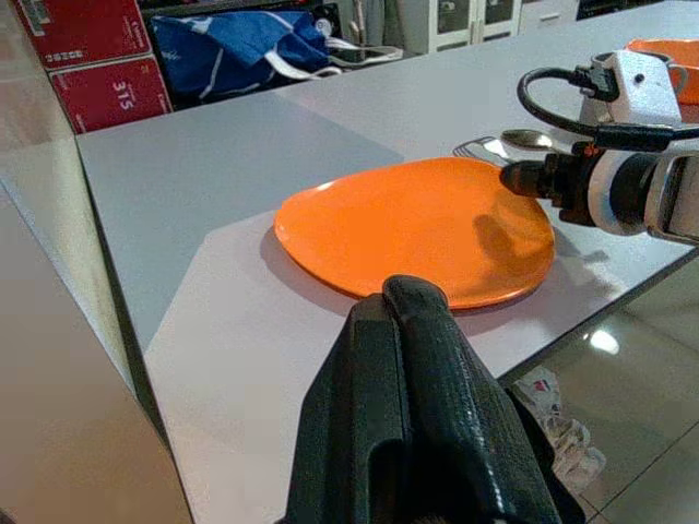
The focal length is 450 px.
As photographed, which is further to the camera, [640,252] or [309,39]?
[309,39]

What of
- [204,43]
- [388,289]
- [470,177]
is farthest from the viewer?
[204,43]

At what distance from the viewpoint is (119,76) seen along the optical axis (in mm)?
703

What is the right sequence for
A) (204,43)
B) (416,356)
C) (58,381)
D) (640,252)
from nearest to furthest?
(416,356) < (58,381) < (640,252) < (204,43)

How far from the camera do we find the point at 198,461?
0.729 ft

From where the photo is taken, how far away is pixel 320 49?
38.28 inches

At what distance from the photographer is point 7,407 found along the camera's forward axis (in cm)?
22.0

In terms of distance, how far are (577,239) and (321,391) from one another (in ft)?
1.114

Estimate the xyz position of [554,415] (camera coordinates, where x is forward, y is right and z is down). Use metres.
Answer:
(0.928, 0.423, 0.332)

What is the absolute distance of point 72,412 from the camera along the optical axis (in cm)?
24.2

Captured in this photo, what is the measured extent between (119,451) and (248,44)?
2.575ft

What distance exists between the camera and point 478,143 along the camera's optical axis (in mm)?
503

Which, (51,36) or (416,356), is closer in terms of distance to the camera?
(416,356)

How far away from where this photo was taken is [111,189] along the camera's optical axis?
51.2 centimetres

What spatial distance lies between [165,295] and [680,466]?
1.032m

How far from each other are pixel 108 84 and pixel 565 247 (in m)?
0.709

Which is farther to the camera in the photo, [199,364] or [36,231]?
[199,364]

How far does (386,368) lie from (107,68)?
799 mm

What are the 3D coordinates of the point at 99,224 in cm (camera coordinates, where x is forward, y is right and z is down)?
(44.9, -25.8, -3.4)

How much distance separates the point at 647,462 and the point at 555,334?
2.759ft

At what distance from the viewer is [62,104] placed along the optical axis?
0.679m

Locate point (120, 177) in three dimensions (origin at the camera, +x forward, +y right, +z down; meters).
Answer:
(0.541, -0.285, -0.099)

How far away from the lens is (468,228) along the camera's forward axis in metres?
0.374
